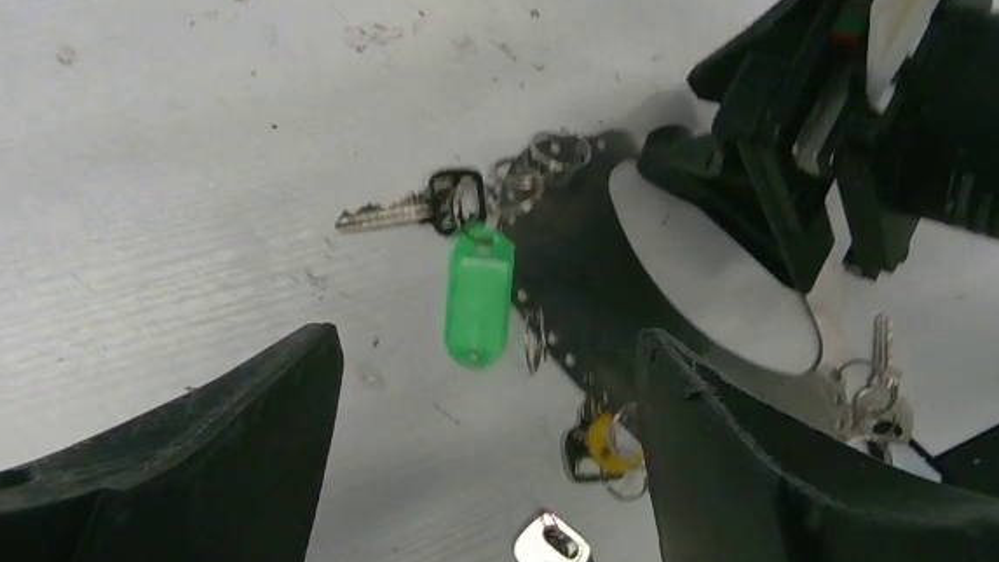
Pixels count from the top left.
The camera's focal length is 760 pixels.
(1) What width must the gripper clear to close on the green tag? In millimeters, please.
Solution: Around 21 mm.
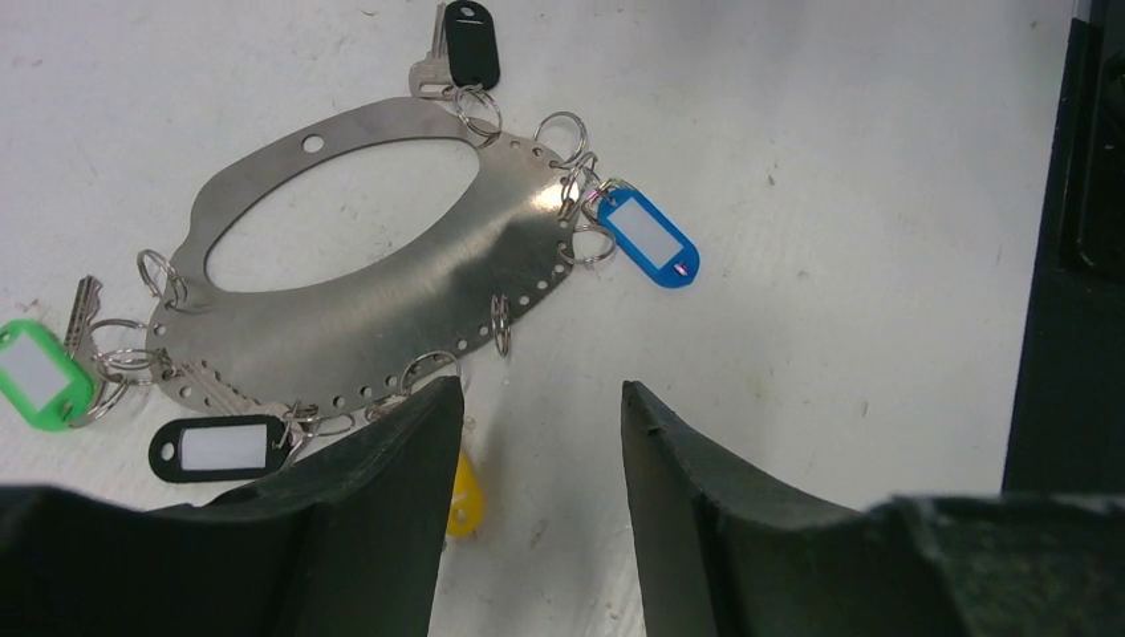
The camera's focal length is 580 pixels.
(2) What width must the gripper clear to close on the blue tag located at <654, 242>? In millimeters, please.
Solution: Around 22 mm.
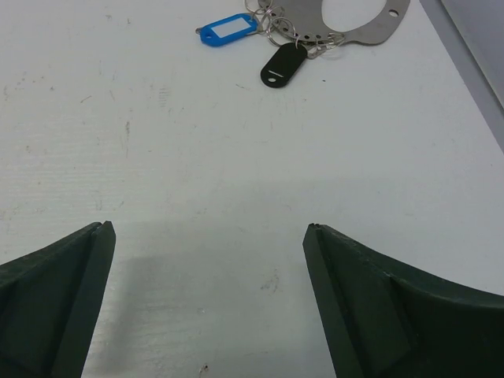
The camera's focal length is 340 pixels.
(3) What width must the gripper clear to close on the black tag? In millimeters, please.
Solution: Around 21 mm.
